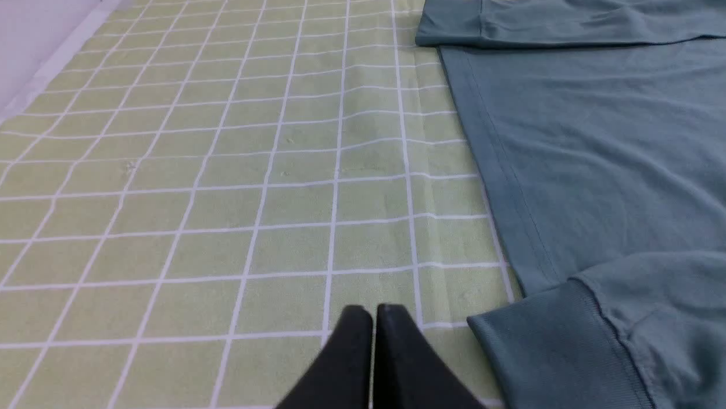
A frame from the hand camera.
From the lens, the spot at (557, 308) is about 9.9 inches away.
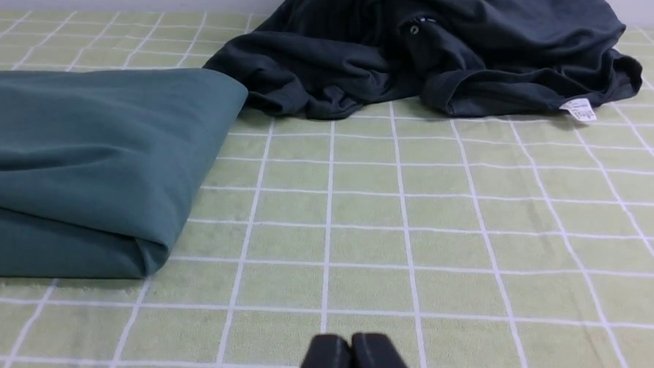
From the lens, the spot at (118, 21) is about 28.1 inches away.
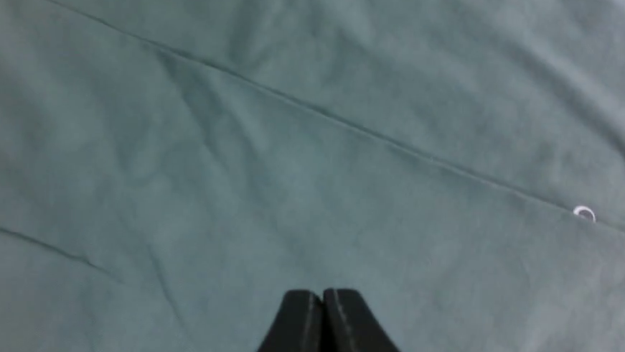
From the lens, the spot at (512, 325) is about 10.0 inches away.
